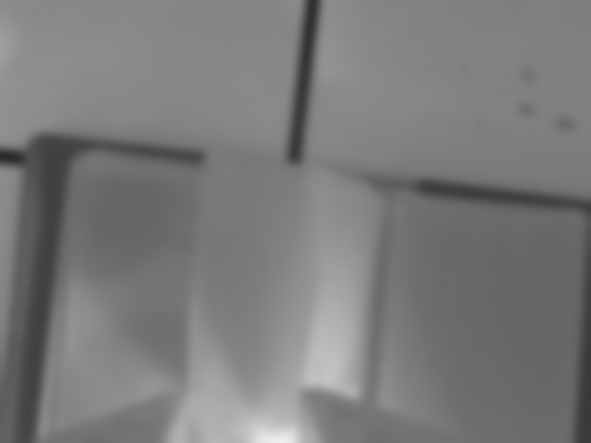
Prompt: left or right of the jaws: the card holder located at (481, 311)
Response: Right

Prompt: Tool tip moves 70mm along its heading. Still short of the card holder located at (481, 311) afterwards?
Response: No

